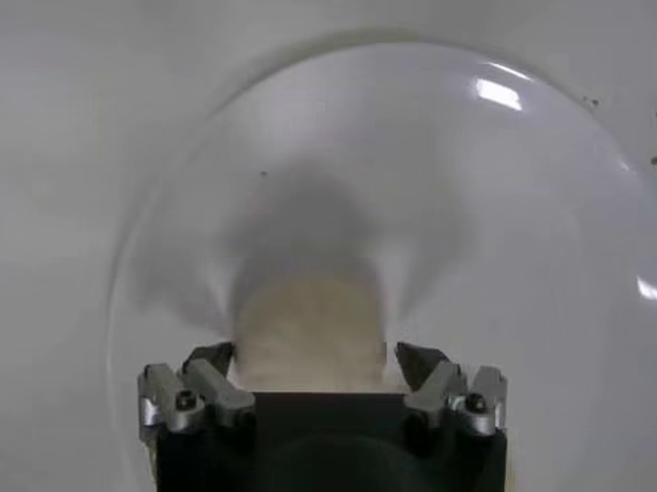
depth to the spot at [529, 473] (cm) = 27
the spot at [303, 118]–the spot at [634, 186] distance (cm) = 19
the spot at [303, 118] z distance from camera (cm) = 24
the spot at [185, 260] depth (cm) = 23
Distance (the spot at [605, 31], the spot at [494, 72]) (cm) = 10
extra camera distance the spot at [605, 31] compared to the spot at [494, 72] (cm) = 4
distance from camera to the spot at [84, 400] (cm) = 23
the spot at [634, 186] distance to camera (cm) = 26
